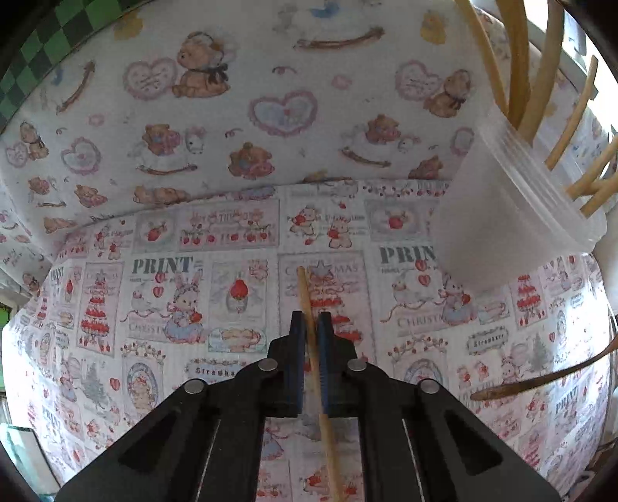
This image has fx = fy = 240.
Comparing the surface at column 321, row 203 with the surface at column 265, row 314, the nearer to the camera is the surface at column 265, row 314.
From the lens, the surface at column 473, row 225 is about 4.0 inches away.
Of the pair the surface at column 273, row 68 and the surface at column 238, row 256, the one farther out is the surface at column 238, row 256.
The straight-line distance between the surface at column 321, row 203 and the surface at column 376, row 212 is 1.5 inches.
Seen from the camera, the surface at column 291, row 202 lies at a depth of 6.2 inches.
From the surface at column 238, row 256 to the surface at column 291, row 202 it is 2.0 inches.
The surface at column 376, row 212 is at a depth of 6.2 inches.
